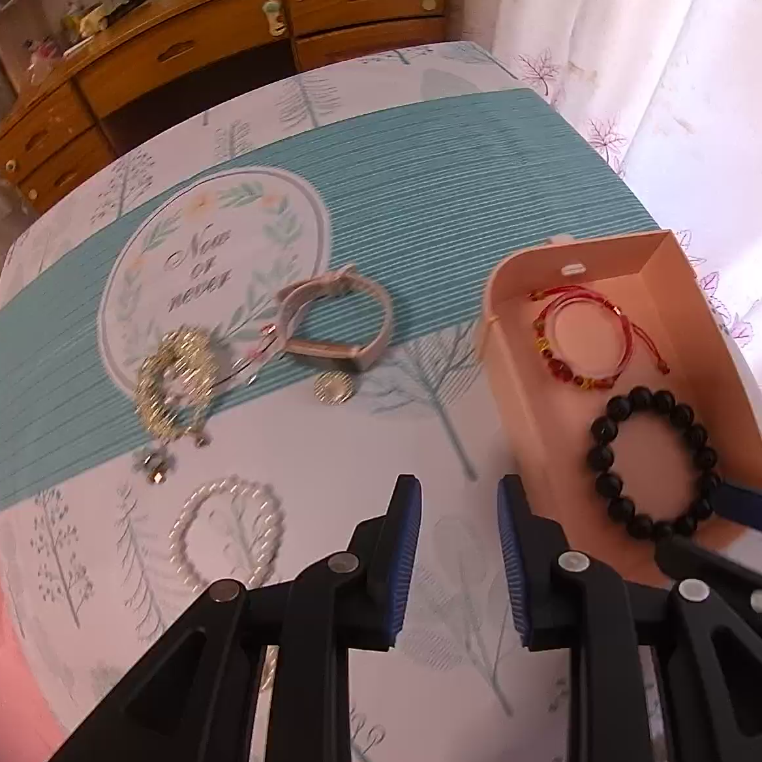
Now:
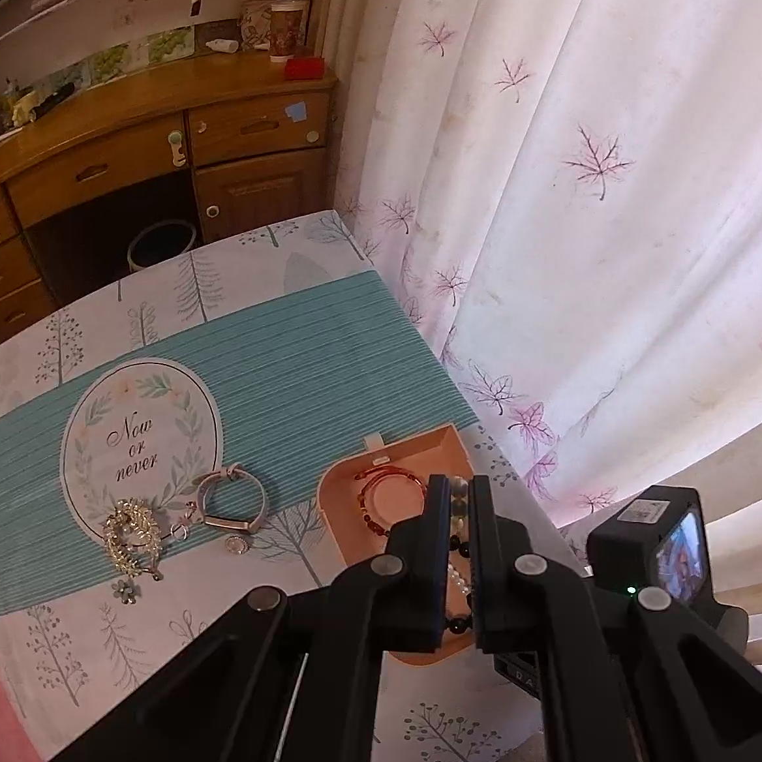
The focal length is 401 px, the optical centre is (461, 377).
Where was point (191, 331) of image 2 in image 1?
[296, 137]
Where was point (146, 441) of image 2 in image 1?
[218, 256]
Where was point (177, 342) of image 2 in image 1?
[276, 149]
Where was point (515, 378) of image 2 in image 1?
[696, 234]
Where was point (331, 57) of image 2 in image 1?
out of view
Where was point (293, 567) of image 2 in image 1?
[424, 427]
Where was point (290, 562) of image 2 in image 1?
[419, 417]
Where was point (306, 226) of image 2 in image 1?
[442, 49]
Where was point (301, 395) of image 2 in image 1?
[449, 195]
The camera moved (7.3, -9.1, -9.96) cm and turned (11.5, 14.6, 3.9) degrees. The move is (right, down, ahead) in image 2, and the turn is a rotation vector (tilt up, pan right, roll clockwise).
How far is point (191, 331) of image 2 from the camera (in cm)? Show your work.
Match in image 1: (296, 137)
Lens distortion: too large to triangulate
Depth by eye ≈ 37.5 cm
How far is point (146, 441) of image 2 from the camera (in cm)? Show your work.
Match in image 1: (218, 256)
Lens distortion: too large to triangulate
Depth by eye ≈ 30.0 cm
